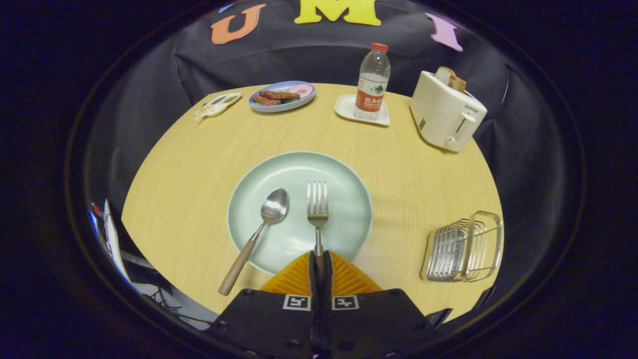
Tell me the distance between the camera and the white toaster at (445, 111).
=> Around 21.7 centimetres.
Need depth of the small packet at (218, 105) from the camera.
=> Around 40.7 centimetres.
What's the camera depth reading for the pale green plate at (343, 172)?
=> Around 24.1 centimetres.
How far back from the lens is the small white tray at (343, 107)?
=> Around 38.1 centimetres.
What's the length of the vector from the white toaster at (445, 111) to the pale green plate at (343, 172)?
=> Around 26.0 centimetres.
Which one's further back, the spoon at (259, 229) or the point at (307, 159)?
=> The point at (307, 159).
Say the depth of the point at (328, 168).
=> Around 25.1 centimetres.
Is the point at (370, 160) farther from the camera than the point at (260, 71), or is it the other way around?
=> The point at (260, 71).
